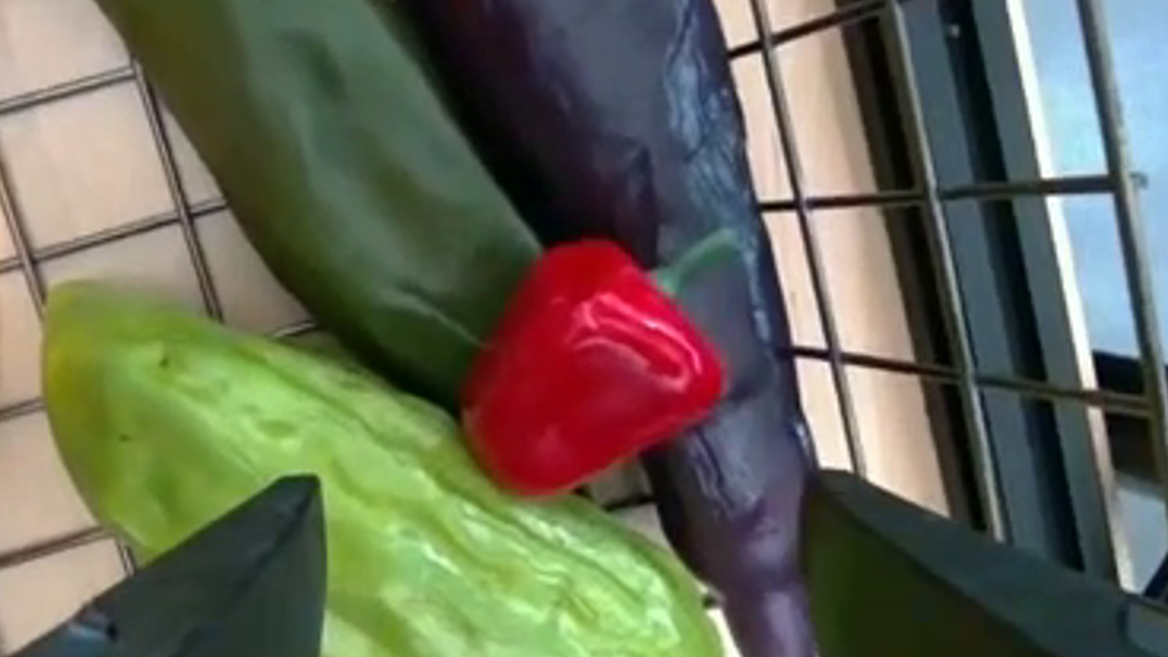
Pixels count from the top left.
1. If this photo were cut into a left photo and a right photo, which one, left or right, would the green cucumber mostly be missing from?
right
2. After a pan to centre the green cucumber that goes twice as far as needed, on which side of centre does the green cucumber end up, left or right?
right
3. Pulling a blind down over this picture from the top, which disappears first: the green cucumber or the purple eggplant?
the purple eggplant
